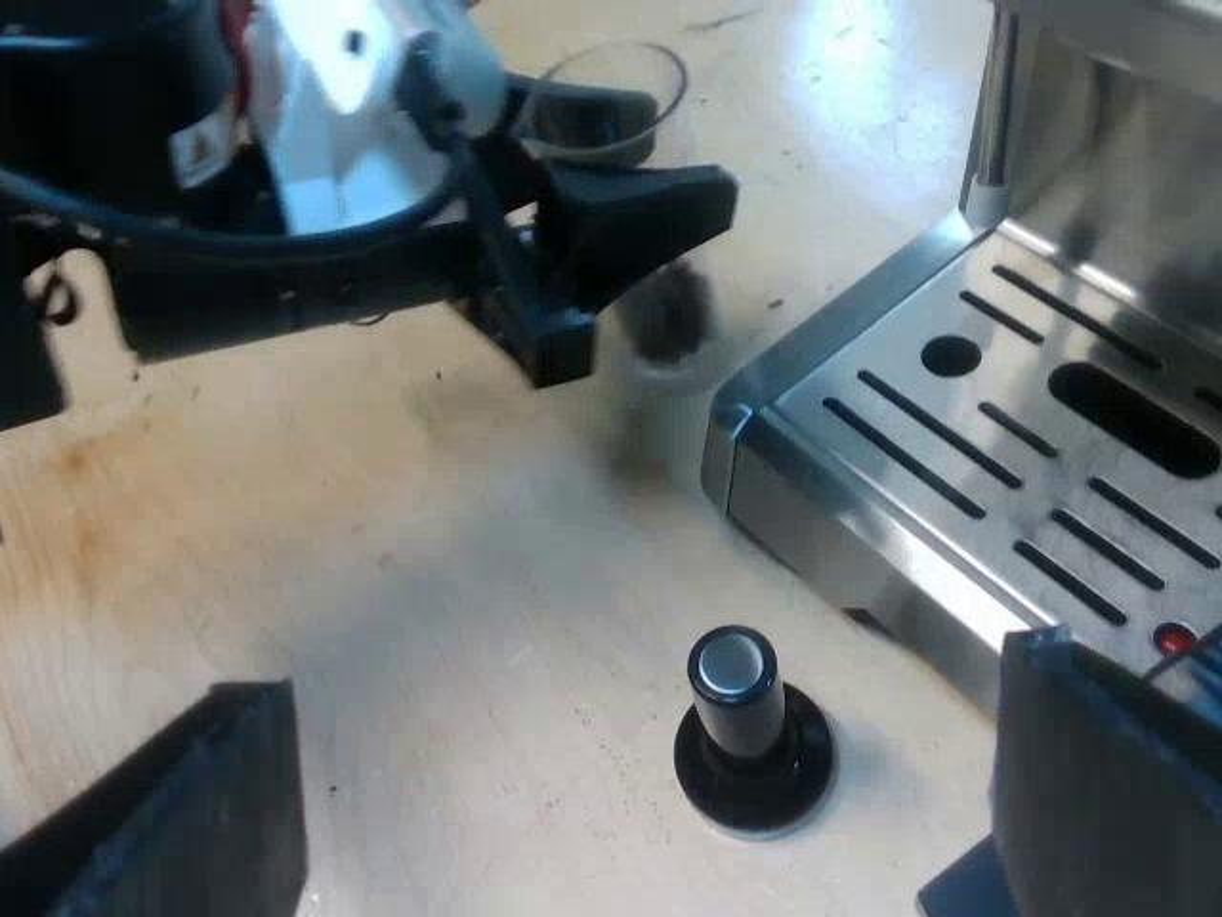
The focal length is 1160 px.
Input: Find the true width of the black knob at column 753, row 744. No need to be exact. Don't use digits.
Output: five centimetres
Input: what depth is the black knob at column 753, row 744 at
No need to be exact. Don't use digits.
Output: thirty-four centimetres
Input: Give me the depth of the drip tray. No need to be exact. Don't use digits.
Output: thirty-six centimetres
